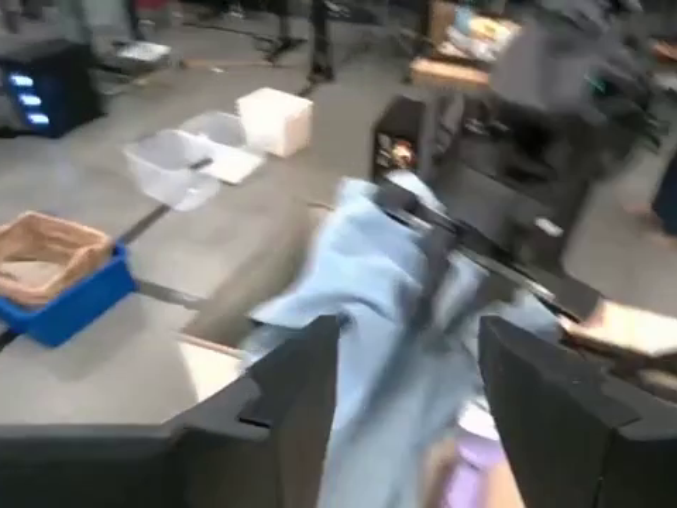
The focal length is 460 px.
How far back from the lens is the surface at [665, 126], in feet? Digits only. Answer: 10.0
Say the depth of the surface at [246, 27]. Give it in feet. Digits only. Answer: 14.5
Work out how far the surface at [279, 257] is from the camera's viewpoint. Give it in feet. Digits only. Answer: 2.1
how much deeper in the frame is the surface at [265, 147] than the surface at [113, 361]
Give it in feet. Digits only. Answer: 3.5
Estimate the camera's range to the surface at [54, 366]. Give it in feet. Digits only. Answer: 5.5
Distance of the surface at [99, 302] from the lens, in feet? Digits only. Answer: 6.1
